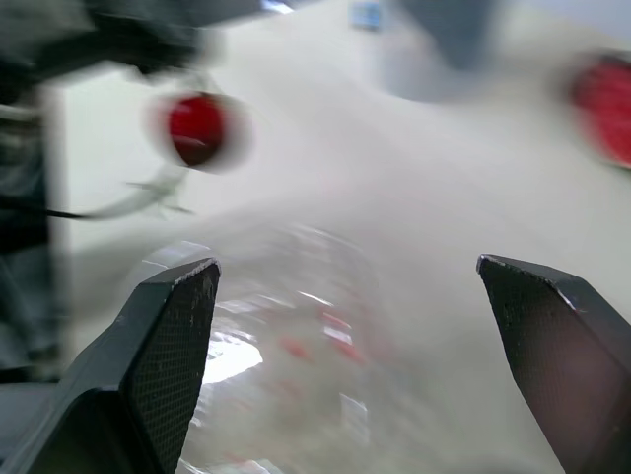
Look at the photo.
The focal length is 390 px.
> Camera-to-point at column 547, row 294 range?
7.3 cm
> Camera-to-point at column 202, row 282 range?
8.9 cm
> Camera-to-point at column 282, row 18 range?
70.4 cm
> Camera-to-point at column 563, row 434 range?
6.9 cm
> Camera-to-point at column 251, row 384 range?
27.7 cm
> Camera-to-point at column 295, row 458 range?
24.3 cm
